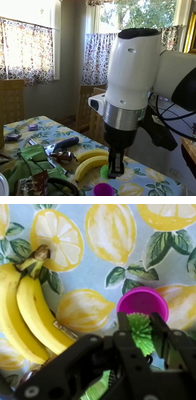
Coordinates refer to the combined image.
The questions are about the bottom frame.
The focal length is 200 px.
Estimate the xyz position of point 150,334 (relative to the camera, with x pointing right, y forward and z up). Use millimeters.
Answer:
(43, 163, -27)

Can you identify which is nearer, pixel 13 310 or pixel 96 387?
pixel 13 310

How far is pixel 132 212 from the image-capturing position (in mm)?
233

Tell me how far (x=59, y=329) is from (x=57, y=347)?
0.084 feet

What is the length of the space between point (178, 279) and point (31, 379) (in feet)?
0.683

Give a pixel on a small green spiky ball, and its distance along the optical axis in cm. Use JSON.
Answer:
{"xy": [141, 332], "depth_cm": 16.0}

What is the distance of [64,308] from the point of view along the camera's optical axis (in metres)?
0.299

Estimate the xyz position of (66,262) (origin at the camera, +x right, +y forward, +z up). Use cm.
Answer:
(-4.2, 27.4, 5.4)

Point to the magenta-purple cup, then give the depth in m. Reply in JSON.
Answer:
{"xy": [142, 299], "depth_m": 0.251}

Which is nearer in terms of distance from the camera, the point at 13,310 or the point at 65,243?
the point at 65,243

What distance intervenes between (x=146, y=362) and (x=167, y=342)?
0.042 metres

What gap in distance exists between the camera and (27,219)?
0.877ft

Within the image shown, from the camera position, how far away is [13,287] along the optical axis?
27.4cm

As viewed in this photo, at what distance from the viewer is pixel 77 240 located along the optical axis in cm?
26.0

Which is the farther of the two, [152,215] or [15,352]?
[15,352]

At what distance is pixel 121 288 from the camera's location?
266mm

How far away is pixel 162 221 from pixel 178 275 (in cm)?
6.6

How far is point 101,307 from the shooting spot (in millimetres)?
283

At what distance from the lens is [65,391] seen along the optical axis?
84 mm
